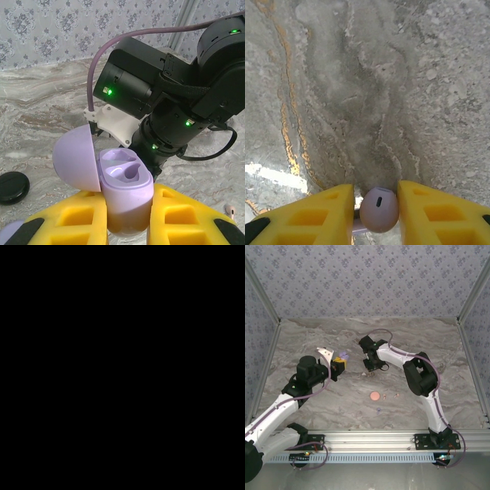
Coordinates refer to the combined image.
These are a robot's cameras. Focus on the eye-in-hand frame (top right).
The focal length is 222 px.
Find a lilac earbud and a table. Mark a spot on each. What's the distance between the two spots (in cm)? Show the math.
Lilac earbud: pixel (379, 209), depth ≈ 8.3 cm
Table: pixel (417, 58), depth ≈ 8.2 cm
Difference across the image ≈ 5.8 cm
Depth difference = 8.3 - 8.2 = 0.1 cm
Straight-line distance = √(difference across the image² + depth difference²) = √(5.8² + 0.1²) = 5.8 cm
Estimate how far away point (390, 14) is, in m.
0.078
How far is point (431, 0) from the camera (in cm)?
7.8
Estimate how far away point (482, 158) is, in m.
0.092
